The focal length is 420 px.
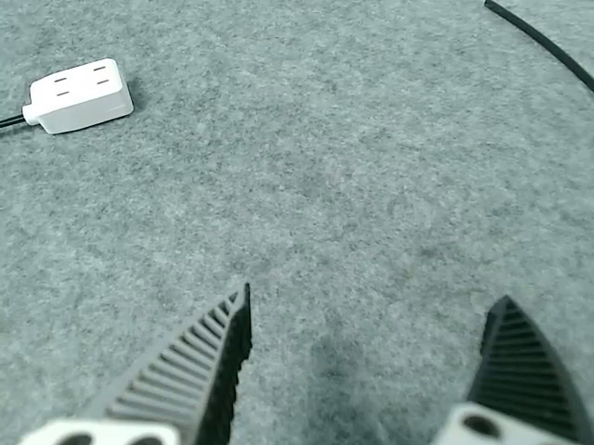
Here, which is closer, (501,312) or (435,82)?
(501,312)

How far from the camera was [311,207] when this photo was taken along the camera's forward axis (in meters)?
0.21

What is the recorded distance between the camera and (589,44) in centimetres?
25.2

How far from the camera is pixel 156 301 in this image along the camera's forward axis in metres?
0.19

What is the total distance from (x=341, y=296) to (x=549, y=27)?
22.0 centimetres

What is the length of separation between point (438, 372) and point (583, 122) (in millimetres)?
157

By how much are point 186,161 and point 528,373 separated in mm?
184

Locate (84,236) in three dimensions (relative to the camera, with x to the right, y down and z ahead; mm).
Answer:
(-100, 7, 208)

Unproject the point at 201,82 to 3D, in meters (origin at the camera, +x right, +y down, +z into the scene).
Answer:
(-0.053, -0.087, 0.259)

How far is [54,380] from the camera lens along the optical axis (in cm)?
17.7

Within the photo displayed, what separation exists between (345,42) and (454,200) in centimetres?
13.0

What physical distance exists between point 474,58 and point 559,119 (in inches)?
2.38

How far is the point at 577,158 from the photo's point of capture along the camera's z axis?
0.21 m

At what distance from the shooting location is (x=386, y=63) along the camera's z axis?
10.03 inches

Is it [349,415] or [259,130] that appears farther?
[259,130]

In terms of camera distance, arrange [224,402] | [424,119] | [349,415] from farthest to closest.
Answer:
[424,119]
[349,415]
[224,402]

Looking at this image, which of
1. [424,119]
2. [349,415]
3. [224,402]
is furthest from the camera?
[424,119]

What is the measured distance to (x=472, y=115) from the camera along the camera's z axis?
8.94 inches

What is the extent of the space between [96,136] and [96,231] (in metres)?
0.06

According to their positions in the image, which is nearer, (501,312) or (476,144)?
(501,312)

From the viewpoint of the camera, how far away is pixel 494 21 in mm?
265

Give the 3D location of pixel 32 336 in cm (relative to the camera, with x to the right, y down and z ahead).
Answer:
(-11.2, 5.0, 18.6)

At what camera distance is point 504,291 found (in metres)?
0.18
